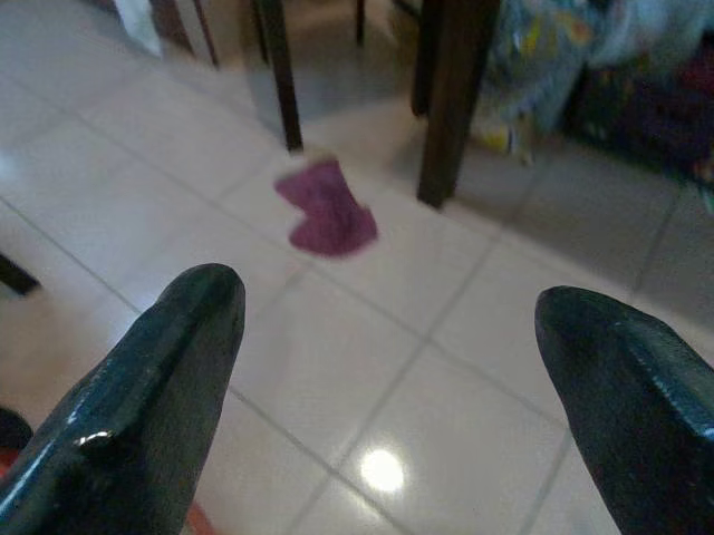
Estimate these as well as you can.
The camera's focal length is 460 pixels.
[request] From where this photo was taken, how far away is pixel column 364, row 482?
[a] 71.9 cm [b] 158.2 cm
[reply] [a]
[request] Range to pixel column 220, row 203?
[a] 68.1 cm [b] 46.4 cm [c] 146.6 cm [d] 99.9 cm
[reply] [d]
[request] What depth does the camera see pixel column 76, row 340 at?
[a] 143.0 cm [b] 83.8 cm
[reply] [b]
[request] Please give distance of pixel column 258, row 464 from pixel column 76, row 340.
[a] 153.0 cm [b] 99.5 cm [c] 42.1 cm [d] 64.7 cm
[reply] [c]
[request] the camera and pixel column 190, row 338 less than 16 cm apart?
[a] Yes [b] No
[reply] [a]
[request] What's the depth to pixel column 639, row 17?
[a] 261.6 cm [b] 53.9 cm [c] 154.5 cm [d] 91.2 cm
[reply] [d]
